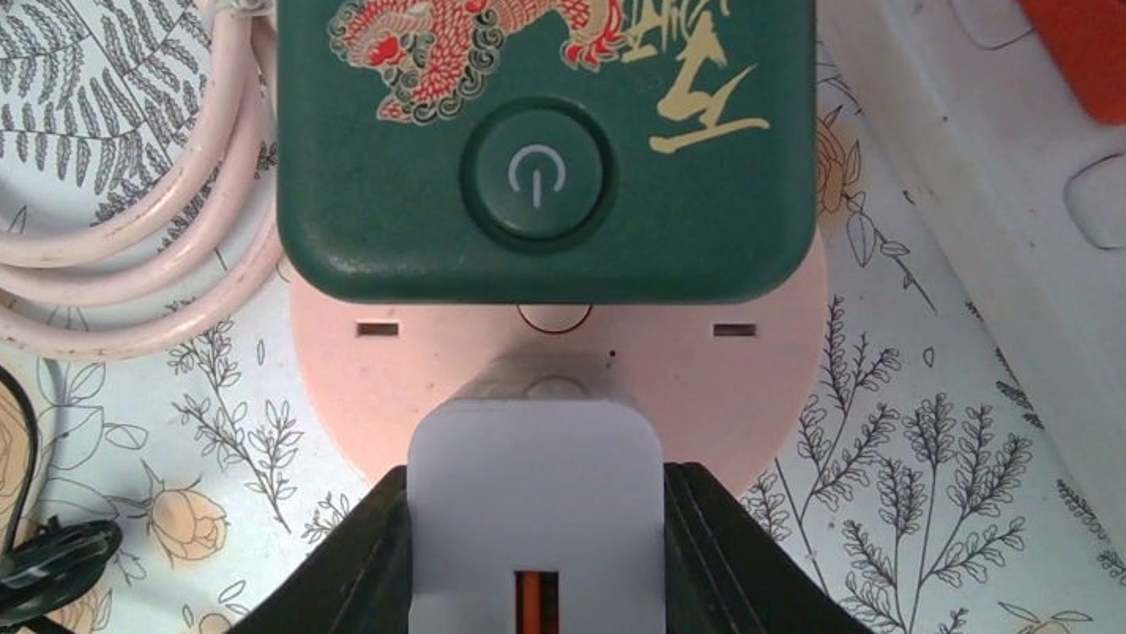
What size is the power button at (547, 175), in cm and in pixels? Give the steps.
True span: about 1.3 cm
Opposite edges: (470, 175), (604, 175)
Span in the image = 604 - 470 = 134 px
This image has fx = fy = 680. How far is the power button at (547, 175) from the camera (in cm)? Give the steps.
Distance = focal length * true span / span in the image = 680 * 1.3 / 134 = 6.6 cm
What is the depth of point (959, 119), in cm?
12.3
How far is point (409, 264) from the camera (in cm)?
7.0
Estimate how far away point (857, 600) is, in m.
0.151
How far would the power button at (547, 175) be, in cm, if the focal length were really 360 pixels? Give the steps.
Distance = focal length * true span / span in the image = 360 * 1.3 / 134 = 3.5 cm
